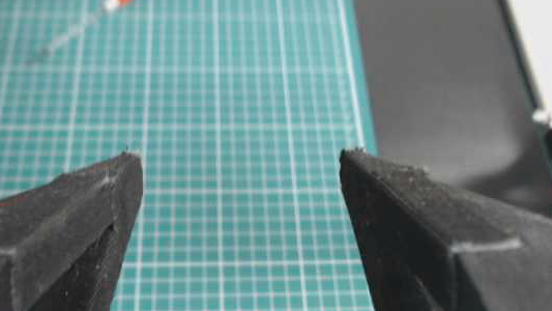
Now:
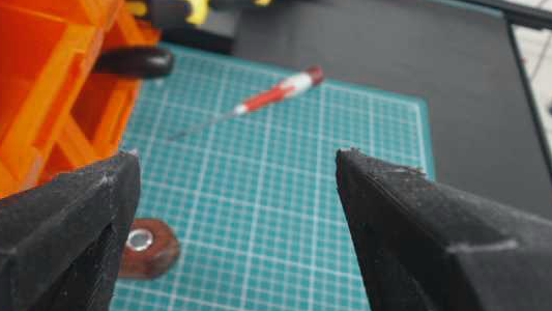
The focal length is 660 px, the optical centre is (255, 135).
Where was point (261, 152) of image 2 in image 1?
[145, 55]
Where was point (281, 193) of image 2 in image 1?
[174, 103]
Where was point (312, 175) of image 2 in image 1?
[210, 71]
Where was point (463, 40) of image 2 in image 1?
out of view
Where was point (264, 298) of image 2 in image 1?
[166, 243]
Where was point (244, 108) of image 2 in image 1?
[118, 0]
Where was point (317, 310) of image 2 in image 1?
[230, 243]
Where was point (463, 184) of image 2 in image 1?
[394, 39]
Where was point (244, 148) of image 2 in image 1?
[124, 54]
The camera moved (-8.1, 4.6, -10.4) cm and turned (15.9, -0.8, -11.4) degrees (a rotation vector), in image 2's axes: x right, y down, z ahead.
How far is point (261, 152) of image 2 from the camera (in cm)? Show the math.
In image 1: (145, 55)
Lens distortion: small
Corrected for the turn = (145, 55) rotated by (-15.9, 0.8, 11.4) degrees = (154, 219)
Shift in x = 154 - 261 = -107 px
Pixels from centre = 154 - 255 = -101 px
Depth = (focal length * move right - pixels from centre * move ahead) / shift = (660 * (-8.1) - (-101) * (-10.4)) / (-107) = (-5346 - 1050.4) / (-107) = -6396.4 / (-107) = 59.8 cm
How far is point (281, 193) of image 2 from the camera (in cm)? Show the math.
In image 1: (174, 103)
Lens distortion: small
Corrected for the turn = (174, 103) rotated by (-15.9, 0.8, 11.4) degrees = (171, 272)
Shift in x = 171 - 281 = -110 px
Pixels from centre = 171 - 255 = -84 px
Depth = (focal length * move right - pixels from centre * move ahead) / shift = (660 * (-8.1) - (-84) * (-10.4)) / (-110) = (-5346 - 873.6) / (-110) = -6219.6 / (-110) = 56.5 cm
